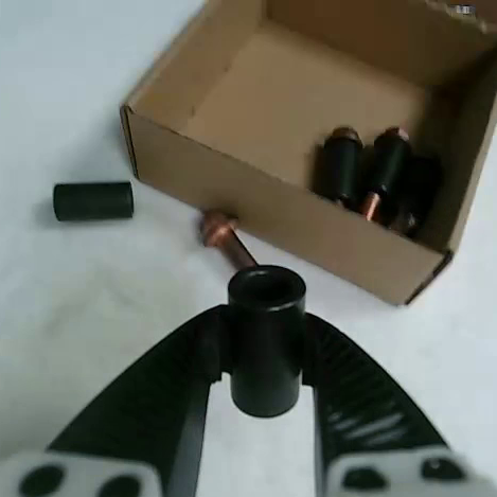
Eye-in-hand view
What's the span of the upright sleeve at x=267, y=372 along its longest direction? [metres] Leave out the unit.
0.044
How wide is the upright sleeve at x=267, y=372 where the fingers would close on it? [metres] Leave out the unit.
0.020
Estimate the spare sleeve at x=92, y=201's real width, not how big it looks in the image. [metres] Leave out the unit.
0.018
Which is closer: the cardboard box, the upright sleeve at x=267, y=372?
upright sleeve
